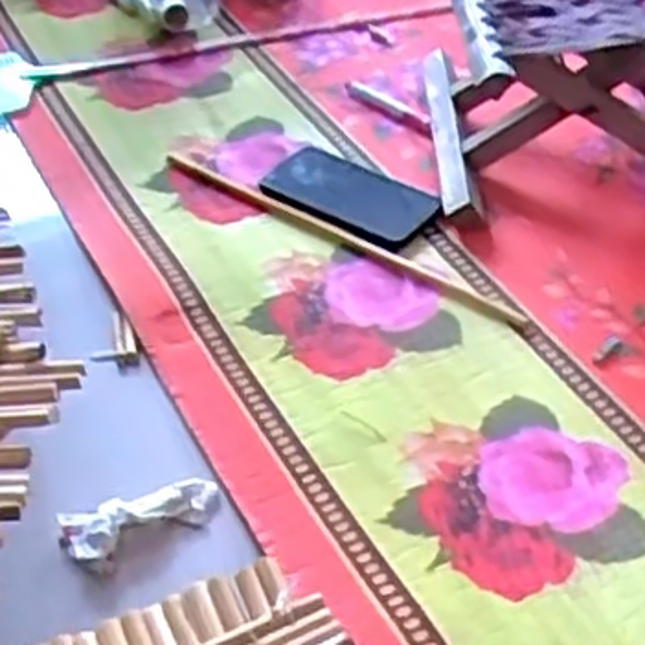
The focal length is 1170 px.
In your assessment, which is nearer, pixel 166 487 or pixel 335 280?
pixel 166 487

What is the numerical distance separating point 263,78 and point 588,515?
60.9 cm

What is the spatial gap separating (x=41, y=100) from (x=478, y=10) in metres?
0.457

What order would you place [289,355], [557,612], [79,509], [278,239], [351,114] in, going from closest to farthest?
[557,612] → [79,509] → [289,355] → [278,239] → [351,114]

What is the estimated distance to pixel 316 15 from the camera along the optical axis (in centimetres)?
128.9

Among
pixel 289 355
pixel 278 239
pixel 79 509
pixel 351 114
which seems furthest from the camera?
pixel 351 114

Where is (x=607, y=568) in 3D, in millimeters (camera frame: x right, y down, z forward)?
(183, 159, 748)

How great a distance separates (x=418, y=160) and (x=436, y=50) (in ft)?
0.626

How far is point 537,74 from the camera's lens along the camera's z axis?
0.956 m

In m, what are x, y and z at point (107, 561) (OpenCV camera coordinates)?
(-0.142, 0.158, 0.788)

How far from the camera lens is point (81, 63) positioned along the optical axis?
123.7 centimetres

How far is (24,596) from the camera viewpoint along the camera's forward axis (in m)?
0.778

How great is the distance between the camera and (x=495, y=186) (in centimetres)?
106.4

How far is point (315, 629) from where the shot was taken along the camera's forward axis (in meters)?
0.365

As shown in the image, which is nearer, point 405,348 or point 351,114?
point 405,348

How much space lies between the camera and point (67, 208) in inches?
43.26

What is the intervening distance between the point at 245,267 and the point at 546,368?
26.7 cm

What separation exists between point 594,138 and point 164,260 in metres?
0.425

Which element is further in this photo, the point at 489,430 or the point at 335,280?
the point at 335,280

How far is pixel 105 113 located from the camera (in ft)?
3.840

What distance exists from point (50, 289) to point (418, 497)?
0.383 m

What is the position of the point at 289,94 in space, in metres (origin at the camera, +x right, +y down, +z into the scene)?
(-0.033, -0.226, 1.164)

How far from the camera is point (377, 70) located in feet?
3.938
